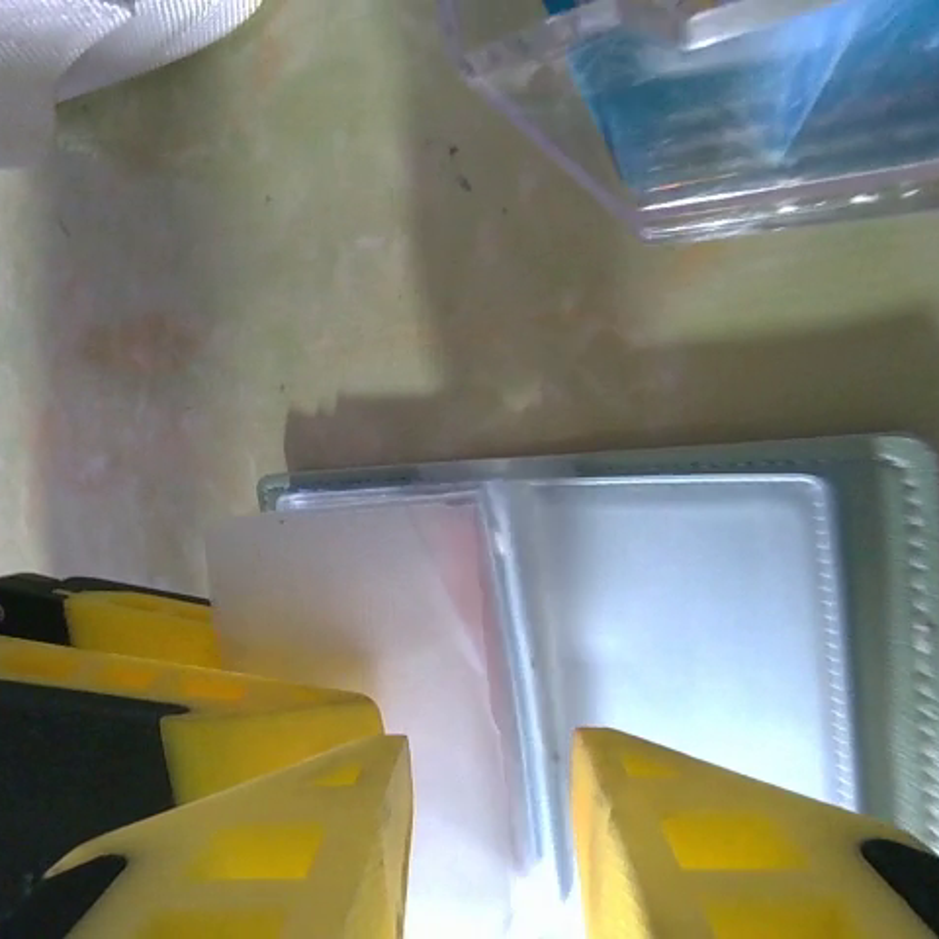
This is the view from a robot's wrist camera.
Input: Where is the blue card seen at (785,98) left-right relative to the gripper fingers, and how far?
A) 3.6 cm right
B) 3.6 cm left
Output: A
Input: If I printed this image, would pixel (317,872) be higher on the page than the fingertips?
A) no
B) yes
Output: A
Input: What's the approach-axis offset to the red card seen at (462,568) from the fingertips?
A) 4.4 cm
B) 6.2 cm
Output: B
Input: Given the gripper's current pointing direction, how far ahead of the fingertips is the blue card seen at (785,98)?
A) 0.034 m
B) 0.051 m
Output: A
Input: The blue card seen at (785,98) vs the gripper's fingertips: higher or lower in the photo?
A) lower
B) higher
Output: B
